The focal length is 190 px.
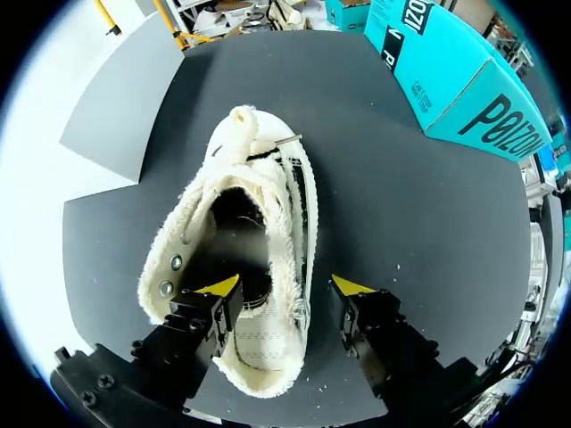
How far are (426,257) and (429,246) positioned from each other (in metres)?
0.013

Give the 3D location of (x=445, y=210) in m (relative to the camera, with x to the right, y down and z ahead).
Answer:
(0.192, -0.001, 0.167)

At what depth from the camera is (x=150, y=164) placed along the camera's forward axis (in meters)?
0.202

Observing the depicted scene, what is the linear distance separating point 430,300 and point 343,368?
12.3cm

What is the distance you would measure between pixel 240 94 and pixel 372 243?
24.1 centimetres

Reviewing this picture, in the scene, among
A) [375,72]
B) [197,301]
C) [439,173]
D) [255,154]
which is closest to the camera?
[197,301]

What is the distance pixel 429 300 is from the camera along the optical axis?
0.150 meters

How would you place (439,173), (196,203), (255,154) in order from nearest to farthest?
1. (196,203)
2. (255,154)
3. (439,173)

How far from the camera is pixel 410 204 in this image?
6.77 inches

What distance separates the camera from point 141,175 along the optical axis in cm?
20.1

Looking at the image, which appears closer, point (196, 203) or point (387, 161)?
point (196, 203)

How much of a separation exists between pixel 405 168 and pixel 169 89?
0.382 metres

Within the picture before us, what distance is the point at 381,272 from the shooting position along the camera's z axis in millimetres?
162

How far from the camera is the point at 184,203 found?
98 mm

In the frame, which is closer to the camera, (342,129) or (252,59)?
(342,129)

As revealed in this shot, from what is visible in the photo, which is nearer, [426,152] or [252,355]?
[252,355]

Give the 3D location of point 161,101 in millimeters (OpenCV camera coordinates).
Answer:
(-208, -183, 220)

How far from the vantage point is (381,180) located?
0.587 feet

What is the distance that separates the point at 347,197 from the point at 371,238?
4.7cm

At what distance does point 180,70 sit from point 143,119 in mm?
144

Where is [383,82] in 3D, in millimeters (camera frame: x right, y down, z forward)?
(144, -194, 205)

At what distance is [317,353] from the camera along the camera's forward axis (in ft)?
0.495

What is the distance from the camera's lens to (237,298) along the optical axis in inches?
3.87
